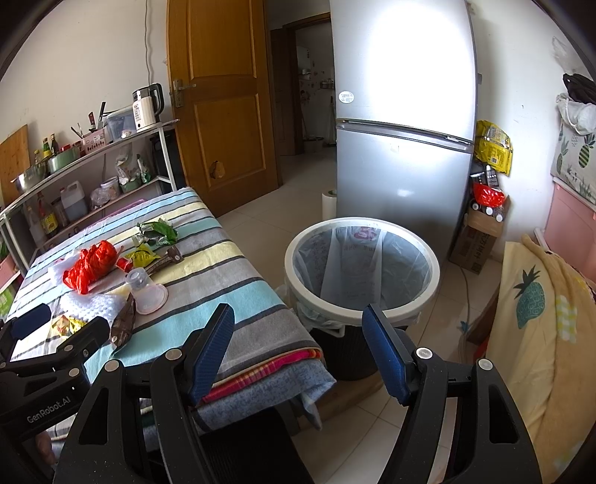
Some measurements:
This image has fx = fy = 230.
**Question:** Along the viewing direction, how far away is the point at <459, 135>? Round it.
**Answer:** About 47cm.

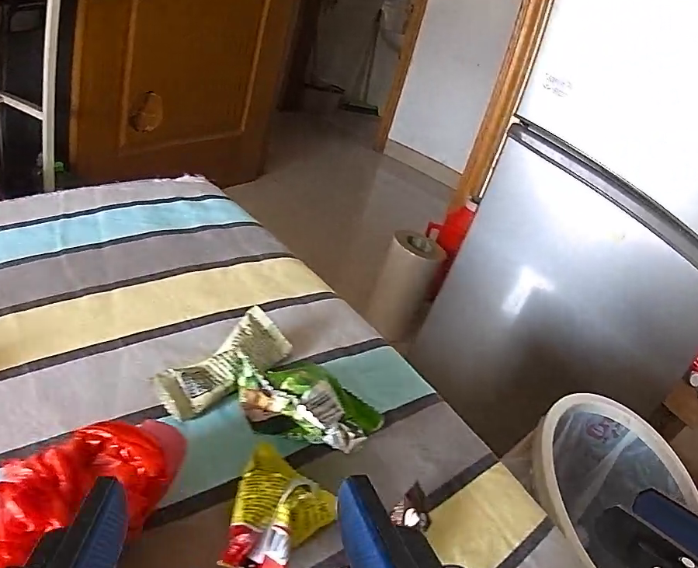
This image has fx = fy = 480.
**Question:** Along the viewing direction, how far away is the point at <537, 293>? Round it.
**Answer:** About 81cm.

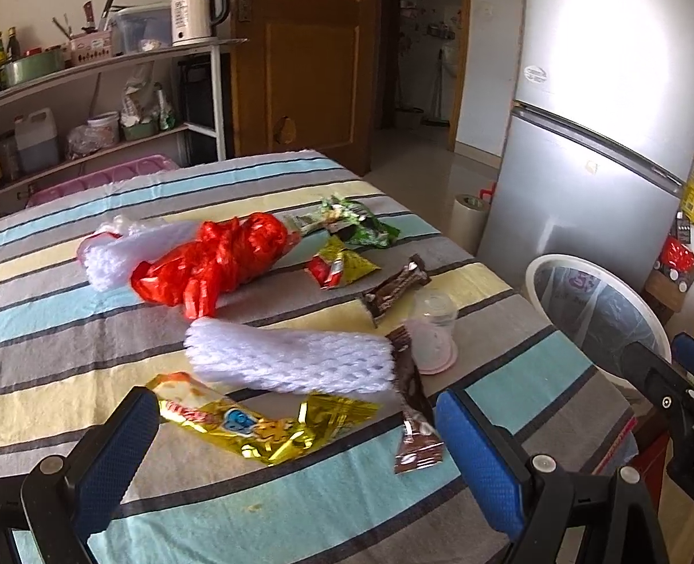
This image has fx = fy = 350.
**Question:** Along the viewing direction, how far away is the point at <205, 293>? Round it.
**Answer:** About 22cm.

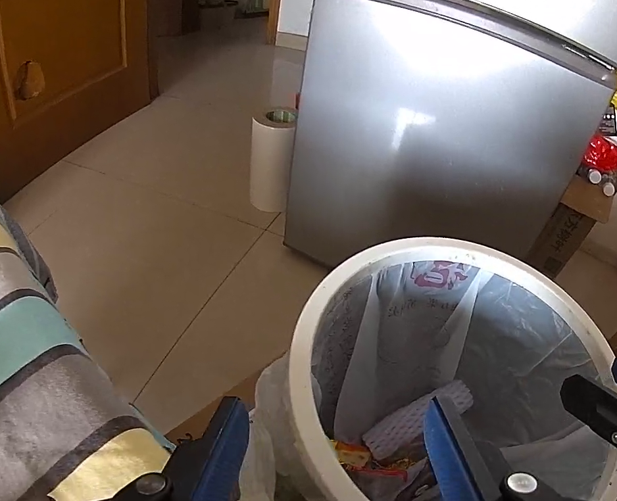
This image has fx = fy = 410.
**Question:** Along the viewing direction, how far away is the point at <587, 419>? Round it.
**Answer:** About 13cm.

